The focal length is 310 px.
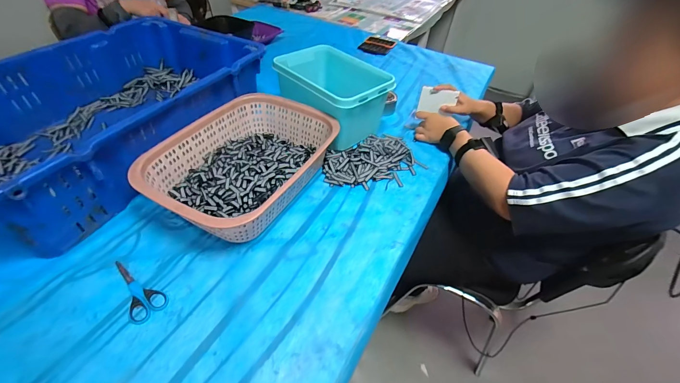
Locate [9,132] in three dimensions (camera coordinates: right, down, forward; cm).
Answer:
(-77.3, -13.9, 71.8)

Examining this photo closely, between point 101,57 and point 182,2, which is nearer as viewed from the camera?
point 101,57

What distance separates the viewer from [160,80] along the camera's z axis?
95.8 centimetres

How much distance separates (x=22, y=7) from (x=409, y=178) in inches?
80.28

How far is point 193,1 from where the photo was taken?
78.09 inches

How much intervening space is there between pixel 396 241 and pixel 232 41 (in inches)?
27.38

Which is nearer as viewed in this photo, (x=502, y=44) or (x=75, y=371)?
(x=75, y=371)

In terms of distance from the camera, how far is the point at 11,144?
715mm

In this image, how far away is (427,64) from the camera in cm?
116.7

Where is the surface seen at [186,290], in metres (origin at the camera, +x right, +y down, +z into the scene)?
(-0.249, 0.160, 0.498)

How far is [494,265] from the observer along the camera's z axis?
2.605 feet

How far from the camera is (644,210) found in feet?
1.778

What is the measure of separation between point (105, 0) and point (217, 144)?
3.233 ft

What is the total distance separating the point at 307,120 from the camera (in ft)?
2.386

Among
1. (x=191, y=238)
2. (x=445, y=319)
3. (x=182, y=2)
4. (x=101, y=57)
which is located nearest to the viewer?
(x=191, y=238)

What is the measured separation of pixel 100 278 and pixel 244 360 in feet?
0.935

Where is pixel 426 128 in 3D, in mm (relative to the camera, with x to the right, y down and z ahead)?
(227, -165, 807)

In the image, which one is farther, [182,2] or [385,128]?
[182,2]

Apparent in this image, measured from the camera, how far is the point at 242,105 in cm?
73.5

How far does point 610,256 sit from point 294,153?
0.709 metres

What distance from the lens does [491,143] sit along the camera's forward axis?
0.751 m

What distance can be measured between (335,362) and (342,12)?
5.442 ft

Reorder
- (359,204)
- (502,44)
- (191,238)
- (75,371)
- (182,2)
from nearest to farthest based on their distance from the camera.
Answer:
(75,371), (191,238), (359,204), (182,2), (502,44)
